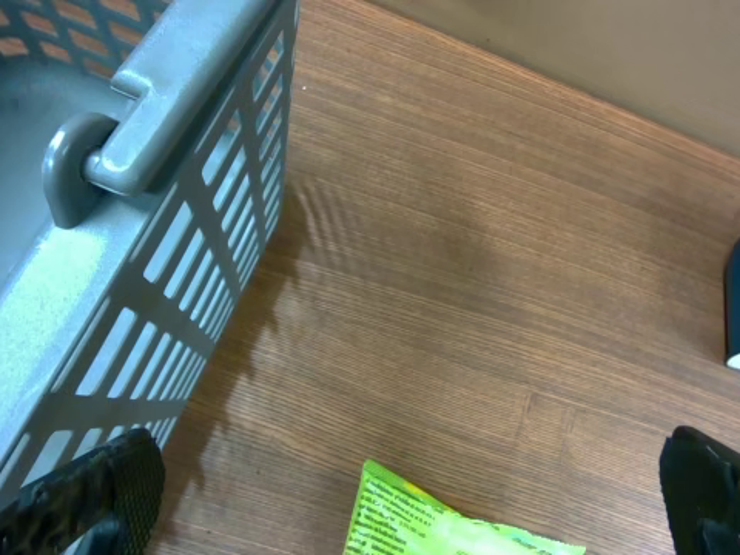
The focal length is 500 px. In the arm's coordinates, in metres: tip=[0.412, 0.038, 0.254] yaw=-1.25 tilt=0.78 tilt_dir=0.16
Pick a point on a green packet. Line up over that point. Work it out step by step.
Green packet: pixel (404, 524)
Going straight down, the gripper lands at: (350, 444)
Error right in the picture ≈ 0.035 m
Error up in the picture ≈ -0.047 m
Picture right, in the arm's axes = (cos(yaw), sin(yaw)) = (cos(-1.25), sin(-1.25)) = (0.315, -0.949)
Picture up, in the arm's axes = (-sin(yaw), cos(yaw)) = (0.949, 0.315)
Move = error right * picture right + error up * picture up = 0.035 * (0.315, -0.949) + (-0.047) * (0.949, 0.315) = (-0.034, -0.048) m
Target = tip + move = (0.412, 0.038) + (-0.034, -0.048) = (0.378, -0.010) m
Length of the move = sqrt((-0.034)^2 + (-0.048)^2) = 0.059 m
Lined up before the move (within 0.02 m)? 0.059 >= 0.02, so no
